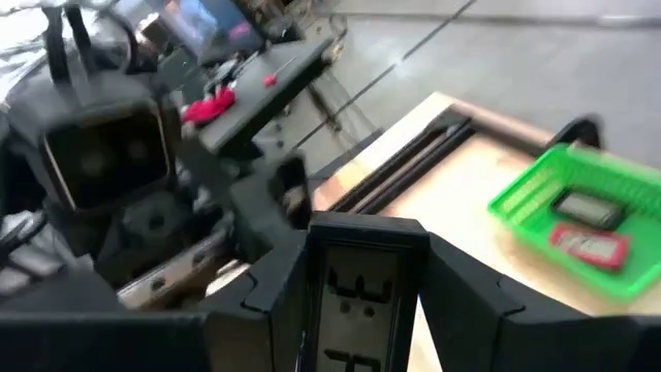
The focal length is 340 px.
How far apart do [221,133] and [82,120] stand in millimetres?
779

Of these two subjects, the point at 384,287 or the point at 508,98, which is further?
the point at 508,98

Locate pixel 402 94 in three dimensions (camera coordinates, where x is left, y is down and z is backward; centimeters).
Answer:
(-51.0, -66.8, -239.0)

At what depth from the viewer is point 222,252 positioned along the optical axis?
166 mm

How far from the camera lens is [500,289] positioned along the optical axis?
67 millimetres

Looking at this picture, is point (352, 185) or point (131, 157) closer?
point (131, 157)

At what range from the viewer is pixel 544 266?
0.361m

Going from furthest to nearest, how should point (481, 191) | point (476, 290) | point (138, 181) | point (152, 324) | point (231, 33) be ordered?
point (231, 33) > point (481, 191) > point (138, 181) > point (476, 290) > point (152, 324)

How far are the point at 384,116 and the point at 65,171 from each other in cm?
231.2

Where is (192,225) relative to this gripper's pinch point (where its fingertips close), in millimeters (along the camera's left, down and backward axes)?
(76, -1, -50)

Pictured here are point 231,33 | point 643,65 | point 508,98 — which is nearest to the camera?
point 231,33

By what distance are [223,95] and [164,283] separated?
908 mm

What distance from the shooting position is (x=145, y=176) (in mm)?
152

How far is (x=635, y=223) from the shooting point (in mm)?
334

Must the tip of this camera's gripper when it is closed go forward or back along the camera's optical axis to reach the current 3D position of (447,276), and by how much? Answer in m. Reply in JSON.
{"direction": "back", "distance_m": 0.030}

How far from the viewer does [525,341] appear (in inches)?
2.09

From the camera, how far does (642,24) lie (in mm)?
1599

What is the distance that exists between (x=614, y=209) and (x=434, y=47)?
2629 mm

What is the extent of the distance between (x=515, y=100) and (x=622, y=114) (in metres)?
0.477

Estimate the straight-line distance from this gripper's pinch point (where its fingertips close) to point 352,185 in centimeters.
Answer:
54.2

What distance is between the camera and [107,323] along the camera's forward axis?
1.36 inches

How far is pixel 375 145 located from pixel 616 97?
137.4 centimetres

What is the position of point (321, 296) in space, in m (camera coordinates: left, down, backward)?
(0.003, 0.031, -0.095)

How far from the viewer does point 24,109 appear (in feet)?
0.414

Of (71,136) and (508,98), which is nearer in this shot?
(71,136)

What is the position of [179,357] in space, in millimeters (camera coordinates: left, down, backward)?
(16, 18, -36)

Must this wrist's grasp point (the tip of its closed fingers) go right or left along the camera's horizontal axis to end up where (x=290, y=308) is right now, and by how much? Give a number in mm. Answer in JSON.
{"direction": "left", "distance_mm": 20}
